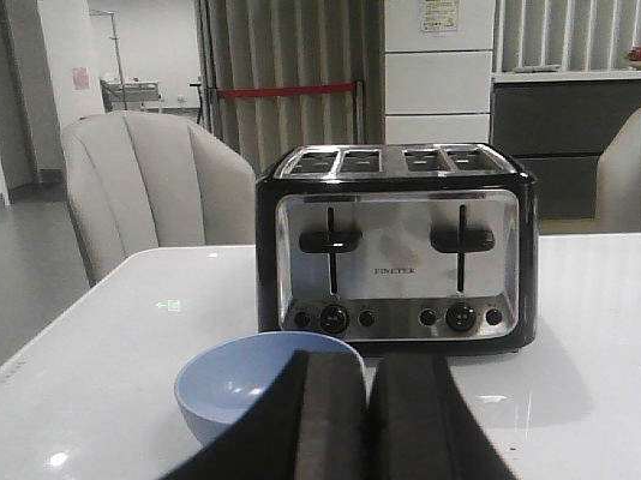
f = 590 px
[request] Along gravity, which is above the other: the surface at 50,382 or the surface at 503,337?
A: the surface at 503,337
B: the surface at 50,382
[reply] A
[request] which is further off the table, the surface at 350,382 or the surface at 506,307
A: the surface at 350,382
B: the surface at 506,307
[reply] A
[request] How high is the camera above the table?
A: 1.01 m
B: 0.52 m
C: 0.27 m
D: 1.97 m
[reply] C
